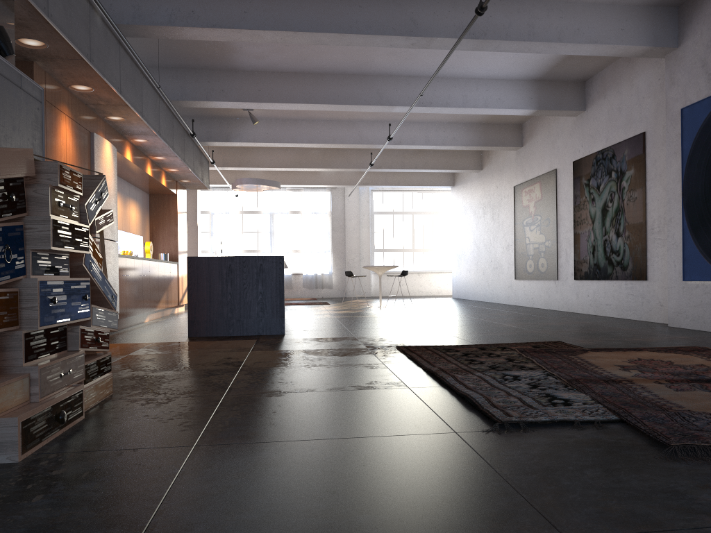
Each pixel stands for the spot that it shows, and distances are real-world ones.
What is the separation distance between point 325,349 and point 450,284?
16.5 m

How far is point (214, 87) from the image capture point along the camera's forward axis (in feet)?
31.5

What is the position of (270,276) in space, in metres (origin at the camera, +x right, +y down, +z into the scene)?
(-1.35, -0.04, 7.46)

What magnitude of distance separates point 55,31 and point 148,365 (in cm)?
281

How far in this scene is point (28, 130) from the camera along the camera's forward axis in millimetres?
4367

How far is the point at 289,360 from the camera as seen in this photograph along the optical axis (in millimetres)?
5106

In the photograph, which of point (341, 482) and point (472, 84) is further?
point (472, 84)

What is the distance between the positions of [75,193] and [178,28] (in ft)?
14.5

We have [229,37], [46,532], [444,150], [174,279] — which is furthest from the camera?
[444,150]

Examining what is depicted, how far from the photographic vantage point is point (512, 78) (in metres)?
10.2

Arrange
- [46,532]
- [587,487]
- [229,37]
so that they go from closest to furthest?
[46,532]
[587,487]
[229,37]

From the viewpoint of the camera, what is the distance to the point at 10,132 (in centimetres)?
409

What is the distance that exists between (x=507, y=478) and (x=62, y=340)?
7.58 feet

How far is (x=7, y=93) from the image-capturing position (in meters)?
4.06

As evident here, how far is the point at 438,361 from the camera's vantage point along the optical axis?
478 cm

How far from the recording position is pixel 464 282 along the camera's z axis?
18104 mm

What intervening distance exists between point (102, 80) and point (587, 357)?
17.6 ft

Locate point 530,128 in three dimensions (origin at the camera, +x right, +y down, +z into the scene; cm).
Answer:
(313, -317, 1290)

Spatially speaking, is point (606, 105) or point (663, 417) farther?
point (606, 105)

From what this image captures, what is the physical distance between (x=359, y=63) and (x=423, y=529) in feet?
28.7

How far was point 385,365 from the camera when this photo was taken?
15.6ft

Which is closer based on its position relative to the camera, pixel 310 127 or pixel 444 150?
pixel 310 127

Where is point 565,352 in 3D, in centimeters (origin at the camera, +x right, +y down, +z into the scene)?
(154, 61, 516)
